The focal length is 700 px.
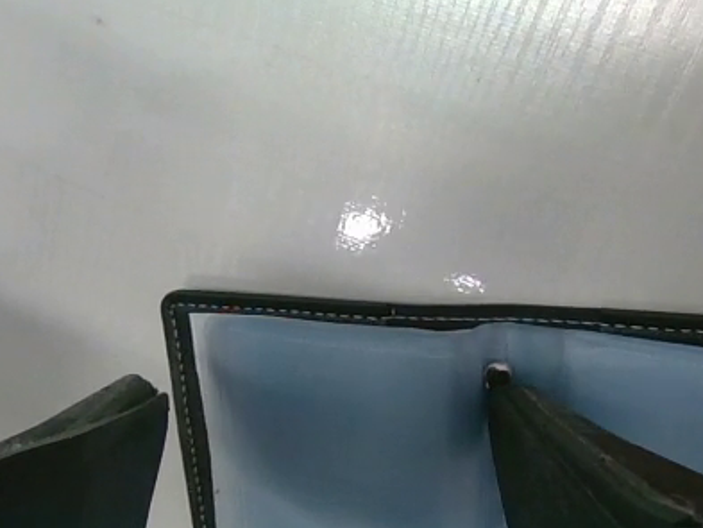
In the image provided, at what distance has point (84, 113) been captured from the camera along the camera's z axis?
17.8cm

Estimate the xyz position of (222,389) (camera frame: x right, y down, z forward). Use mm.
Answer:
(-31, 30, 168)

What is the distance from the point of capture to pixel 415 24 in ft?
0.474

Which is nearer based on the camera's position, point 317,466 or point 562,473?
point 562,473

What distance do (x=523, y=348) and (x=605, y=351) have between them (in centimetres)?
1.6

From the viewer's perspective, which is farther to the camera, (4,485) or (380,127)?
(380,127)

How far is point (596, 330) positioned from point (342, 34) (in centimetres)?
8.0

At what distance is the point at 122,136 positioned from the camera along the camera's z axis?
6.90 inches

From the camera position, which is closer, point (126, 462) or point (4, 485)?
point (4, 485)

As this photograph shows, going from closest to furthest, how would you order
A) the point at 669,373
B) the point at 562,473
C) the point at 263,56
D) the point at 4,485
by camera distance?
the point at 4,485 → the point at 562,473 → the point at 669,373 → the point at 263,56

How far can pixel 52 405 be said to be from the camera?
20.5 centimetres

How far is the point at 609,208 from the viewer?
0.139 m

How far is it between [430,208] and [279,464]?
7.1cm

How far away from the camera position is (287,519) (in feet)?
0.556

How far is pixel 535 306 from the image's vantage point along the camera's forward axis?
0.147 meters

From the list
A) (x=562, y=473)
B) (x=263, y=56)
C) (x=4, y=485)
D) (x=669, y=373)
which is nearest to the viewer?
(x=4, y=485)

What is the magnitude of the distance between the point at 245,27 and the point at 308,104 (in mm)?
22

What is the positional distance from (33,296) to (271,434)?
0.277 feet

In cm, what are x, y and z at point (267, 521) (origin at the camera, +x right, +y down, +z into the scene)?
(-2.1, 6.5, 17.2)

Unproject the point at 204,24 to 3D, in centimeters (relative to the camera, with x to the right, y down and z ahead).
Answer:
(-3.3, -5.4, 16.1)

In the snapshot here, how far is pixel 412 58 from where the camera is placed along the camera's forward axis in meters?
0.146

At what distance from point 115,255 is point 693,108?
0.138m

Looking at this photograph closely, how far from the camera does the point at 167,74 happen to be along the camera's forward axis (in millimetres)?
167
